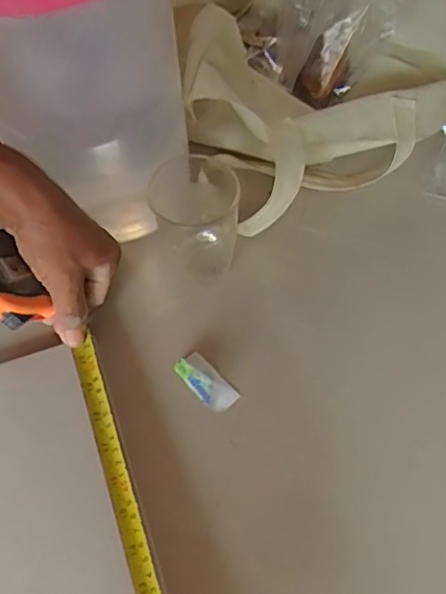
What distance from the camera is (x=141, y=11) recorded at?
1.273 feet

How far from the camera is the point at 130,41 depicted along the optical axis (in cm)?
40.2

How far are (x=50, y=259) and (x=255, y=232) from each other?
7.40 inches

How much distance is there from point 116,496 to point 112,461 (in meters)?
0.026

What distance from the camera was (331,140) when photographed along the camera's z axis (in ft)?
1.631

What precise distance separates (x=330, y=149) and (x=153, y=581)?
0.387 meters

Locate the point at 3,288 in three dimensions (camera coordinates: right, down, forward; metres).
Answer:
(-0.155, -0.004, 0.394)

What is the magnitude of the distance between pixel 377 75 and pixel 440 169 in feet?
0.471

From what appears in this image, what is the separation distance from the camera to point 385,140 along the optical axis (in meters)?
0.494

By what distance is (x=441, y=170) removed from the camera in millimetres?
486

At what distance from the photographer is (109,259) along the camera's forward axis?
42.5cm

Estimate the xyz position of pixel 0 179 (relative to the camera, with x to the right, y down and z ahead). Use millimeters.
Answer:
(-139, -72, 358)

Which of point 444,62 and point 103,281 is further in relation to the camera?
point 444,62

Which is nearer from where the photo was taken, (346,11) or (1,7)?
(1,7)

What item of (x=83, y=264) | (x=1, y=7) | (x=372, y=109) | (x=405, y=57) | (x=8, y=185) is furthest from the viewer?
(x=405, y=57)

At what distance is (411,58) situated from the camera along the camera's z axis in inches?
20.86

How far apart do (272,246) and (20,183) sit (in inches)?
9.07

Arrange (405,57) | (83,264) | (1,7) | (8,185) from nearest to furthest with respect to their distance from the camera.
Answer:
1. (1,7)
2. (8,185)
3. (83,264)
4. (405,57)

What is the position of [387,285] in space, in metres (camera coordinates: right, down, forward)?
(0.156, -0.010, 0.510)

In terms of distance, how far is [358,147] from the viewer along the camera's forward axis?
1.647 feet

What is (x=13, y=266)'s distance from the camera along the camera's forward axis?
0.402m

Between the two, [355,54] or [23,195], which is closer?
[23,195]

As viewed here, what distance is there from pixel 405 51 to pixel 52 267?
1.245ft
